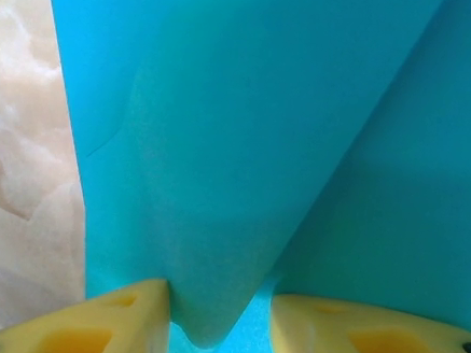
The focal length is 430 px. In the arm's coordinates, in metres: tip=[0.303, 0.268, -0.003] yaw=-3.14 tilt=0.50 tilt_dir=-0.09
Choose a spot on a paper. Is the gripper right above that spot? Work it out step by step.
Paper: at (262, 38)
Where the gripper would land: (232, 299)
Error right in the image ≈ 0.007 m
Error up in the image ≈ 0.058 m
Image right, in the arm's axes = (cos(yaw), sin(yaw)) = (cos(-3.14), sin(-3.14)) = (-1.000, -0.002)
Image up, in the arm's axes = (-sin(yaw), cos(yaw)) = (0.002, -1.000)
Move = error right × image right + error up × image up = 0.007 × (-1.000, -0.002) + 0.058 × (0.002, -1.000) = (-0.007, -0.058) m
Target = tip + move = (0.303, 0.268) + (-0.007, -0.058) = (0.296, 0.210) m
Distance to move = √((-0.007)² + (-0.058)²) = 0.058 m
Lined up (within 0.02 m)? 0.058 ≥ 0.02, so no
